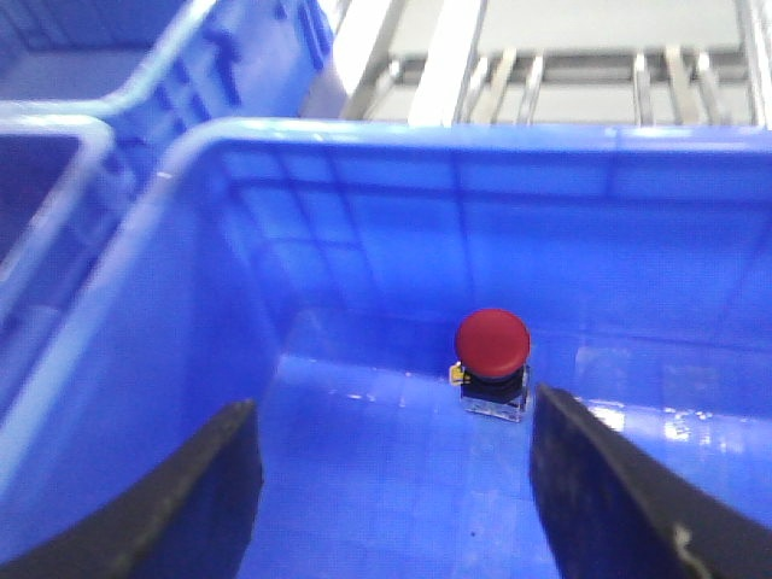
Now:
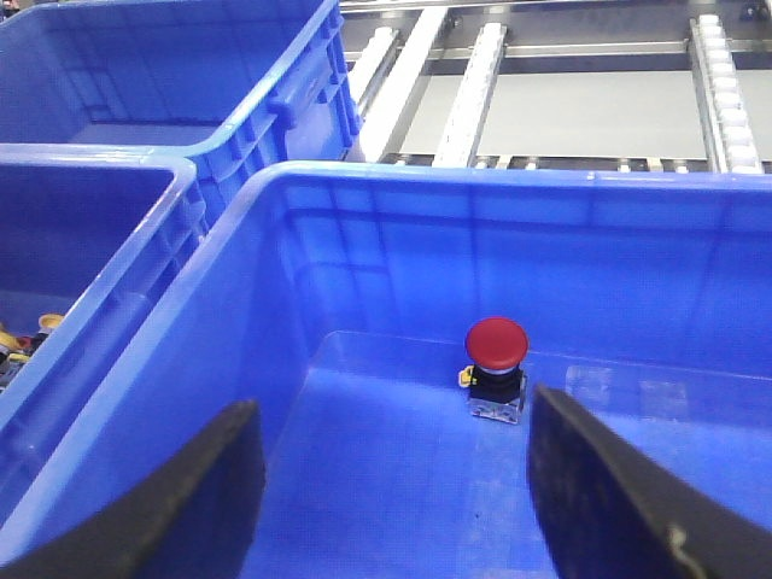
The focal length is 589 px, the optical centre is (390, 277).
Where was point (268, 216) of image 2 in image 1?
[204, 194]
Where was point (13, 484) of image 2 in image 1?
out of view
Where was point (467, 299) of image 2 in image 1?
[458, 277]
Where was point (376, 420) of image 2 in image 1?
[358, 417]
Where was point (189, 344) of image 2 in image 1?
[106, 378]
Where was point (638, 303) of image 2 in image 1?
[667, 282]
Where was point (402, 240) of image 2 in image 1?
[375, 214]
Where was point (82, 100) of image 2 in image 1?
[13, 23]
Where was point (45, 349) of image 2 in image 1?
out of view
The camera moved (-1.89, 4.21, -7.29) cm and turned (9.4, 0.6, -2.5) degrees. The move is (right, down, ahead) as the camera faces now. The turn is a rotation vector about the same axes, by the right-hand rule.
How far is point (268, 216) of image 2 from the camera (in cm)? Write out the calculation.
Match in image 1: (204, 194)
Lens distortion: small
With the camera's turn undone = (204, 194) rotated by (-9.4, -0.6, 2.5) degrees = (201, 283)
Shift in x = 201 − 268 = -67 px
Pixels from centre = 201 − 390 = -189 px
Depth = (focal length × move right − pixels from centre × move ahead) / shift = (589 × (-1.89) − (-189) × (-7.29)) / (-67) = (-1113.21 − 1377.81) / (-67) = -2491.02 / (-67) = 37.2 cm
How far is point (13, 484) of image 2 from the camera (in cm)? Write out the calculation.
Match in image 1: out of view, so can't triangulate
Estimated depth ≈ 27.6 cm
